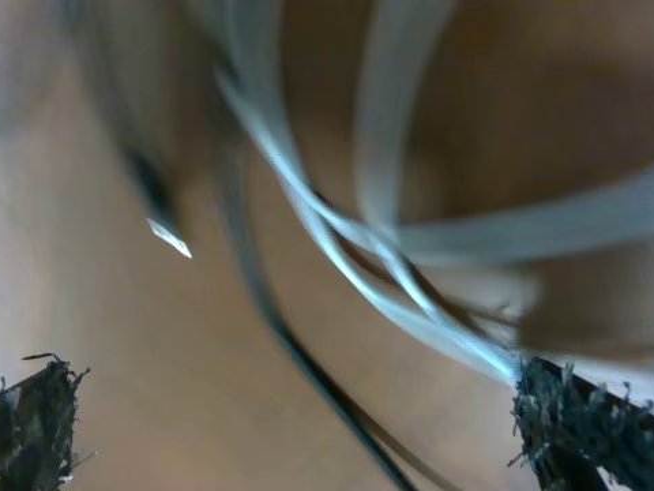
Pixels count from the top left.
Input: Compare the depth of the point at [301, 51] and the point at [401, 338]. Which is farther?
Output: the point at [401, 338]
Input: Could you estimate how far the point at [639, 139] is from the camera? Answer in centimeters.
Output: 8.2 cm
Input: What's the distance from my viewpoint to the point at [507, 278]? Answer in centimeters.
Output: 10.3 cm
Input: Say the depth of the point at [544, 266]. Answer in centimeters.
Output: 9.8 cm
